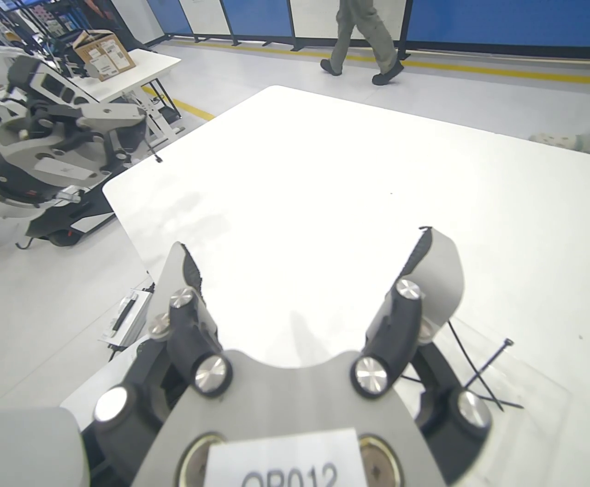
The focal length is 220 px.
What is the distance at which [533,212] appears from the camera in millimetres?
277

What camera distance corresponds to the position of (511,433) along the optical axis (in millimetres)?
171

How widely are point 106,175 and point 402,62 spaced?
8.170ft

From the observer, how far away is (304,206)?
35.5 cm

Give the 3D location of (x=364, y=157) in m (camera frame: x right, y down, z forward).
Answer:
(0.129, -0.146, 0.398)

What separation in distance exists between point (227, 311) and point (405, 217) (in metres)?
0.284

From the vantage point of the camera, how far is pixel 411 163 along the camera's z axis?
36.6 cm

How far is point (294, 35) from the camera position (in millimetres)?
2505

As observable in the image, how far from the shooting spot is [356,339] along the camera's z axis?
0.230 metres

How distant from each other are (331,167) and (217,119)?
0.413 m

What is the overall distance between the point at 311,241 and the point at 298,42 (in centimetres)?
323.1

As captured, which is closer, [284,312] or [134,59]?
[284,312]

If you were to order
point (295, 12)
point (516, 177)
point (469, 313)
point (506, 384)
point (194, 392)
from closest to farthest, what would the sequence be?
1. point (194, 392)
2. point (506, 384)
3. point (469, 313)
4. point (516, 177)
5. point (295, 12)

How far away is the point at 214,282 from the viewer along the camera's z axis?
30.1 centimetres

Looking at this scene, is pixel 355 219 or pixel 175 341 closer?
pixel 175 341

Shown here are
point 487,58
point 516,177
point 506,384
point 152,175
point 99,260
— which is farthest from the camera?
point 487,58

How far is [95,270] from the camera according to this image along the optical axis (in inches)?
51.10

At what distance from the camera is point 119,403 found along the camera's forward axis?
60 millimetres

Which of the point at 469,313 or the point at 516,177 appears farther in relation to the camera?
the point at 516,177

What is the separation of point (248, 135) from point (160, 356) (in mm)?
538

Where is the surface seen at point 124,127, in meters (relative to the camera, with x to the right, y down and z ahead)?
(-0.177, -0.108, 0.208)

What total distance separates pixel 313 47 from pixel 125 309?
3131 millimetres

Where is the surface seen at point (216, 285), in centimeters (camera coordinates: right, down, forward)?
(-11.6, 7.5, 29.7)
